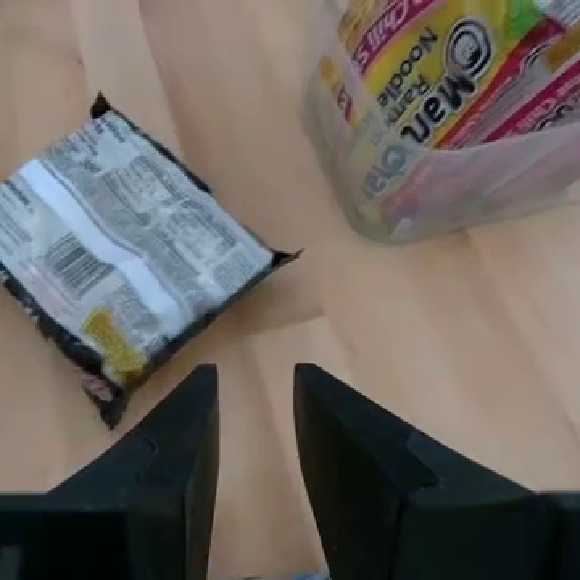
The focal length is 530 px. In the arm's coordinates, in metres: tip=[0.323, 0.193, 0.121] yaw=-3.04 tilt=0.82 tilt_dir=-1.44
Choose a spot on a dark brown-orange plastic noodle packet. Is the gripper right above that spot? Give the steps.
Dark brown-orange plastic noodle packet: at (113, 247)
Where the gripper would land: (246, 475)
Error right in the image ~ -0.058 m
Error up in the image ~ 0.092 m
Image right, in the arm's axes = (cos(yaw), sin(yaw)) = (cos(-3.04), sin(-3.04)) = (-0.995, -0.101)
Image up, in the arm's axes = (-sin(yaw), cos(yaw)) = (0.101, -0.995)
Move = error right * image right + error up * image up = -0.058 * (-0.995, -0.101) + 0.092 * (0.101, -0.995) = (0.067, -0.086) m
Goal = tip + move = (0.323, 0.193) + (0.067, -0.086) = (0.390, 0.107) m
Length of the move = sqrt(0.067**2 + (-0.086)**2) = 0.109 m
Lined up (within 0.02 m)? 0.109 >= 0.02, so no
